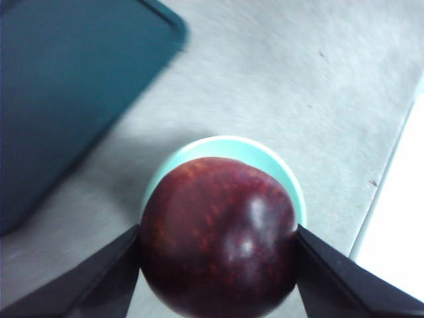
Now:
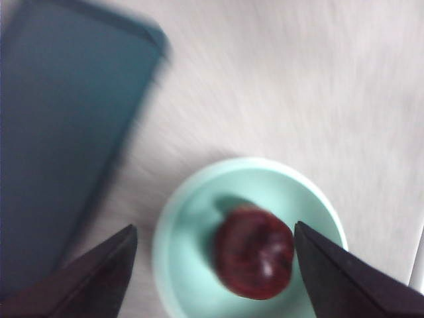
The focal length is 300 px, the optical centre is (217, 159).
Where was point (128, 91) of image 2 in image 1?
[140, 63]
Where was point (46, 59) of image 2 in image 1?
[68, 15]
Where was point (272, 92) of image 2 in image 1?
[263, 97]
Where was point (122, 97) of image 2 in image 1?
[134, 66]
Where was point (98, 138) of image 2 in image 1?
[104, 97]
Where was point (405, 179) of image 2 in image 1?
[351, 189]
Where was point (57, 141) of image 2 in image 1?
[64, 89]
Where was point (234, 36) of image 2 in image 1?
[240, 44]
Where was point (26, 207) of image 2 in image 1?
[19, 142]
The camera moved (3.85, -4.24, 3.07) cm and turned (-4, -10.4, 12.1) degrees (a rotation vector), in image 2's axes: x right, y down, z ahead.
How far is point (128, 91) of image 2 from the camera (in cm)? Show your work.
In image 1: (140, 63)
Lens distortion: small
With the camera's turn undone = (140, 63) rotated by (4, 10.4, -12.1) degrees = (174, 56)
Disparity in x = 174 − 128 = 46 px
Pixels from centre = 174 − 217 = -43 px
Depth = (focal length × move right − pixels from centre × move ahead) / disparity = (300 × 3.85 − (-43) × 3.07) / 46 = (1155 − (-132.01)) / 46 = 1287.01 / 46 = 28.0 cm
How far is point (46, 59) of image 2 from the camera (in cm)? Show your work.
In image 1: (68, 15)
Lens distortion: small
With the camera's turn undone = (68, 15) rotated by (4, 10.4, -12.1) degrees = (100, 29)
Disparity in x = 100 − 46 = 54 px
Pixels from centre = 100 − 217 = -117 px
Depth = (focal length × move right − pixels from centre × move ahead) / disparity = (300 × 3.85 − (-117) × 3.07) / 54 = (1155 − (-359.19)) / 54 = 1514.19 / 54 = 28.0 cm
